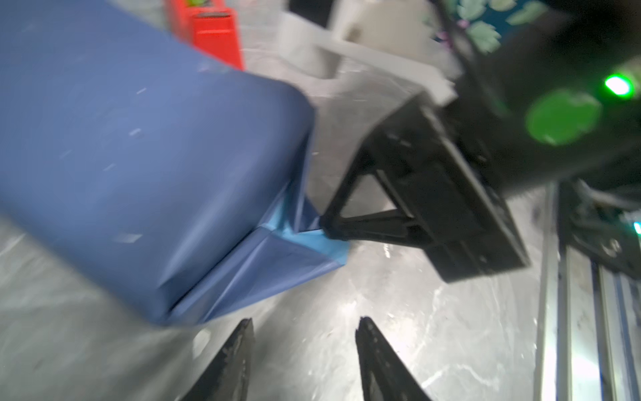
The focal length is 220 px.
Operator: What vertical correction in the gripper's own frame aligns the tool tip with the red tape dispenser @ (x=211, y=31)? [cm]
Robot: up 13.1 cm
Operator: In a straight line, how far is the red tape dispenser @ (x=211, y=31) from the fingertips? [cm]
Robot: 26.6 cm
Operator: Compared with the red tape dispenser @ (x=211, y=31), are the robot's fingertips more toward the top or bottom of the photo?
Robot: bottom
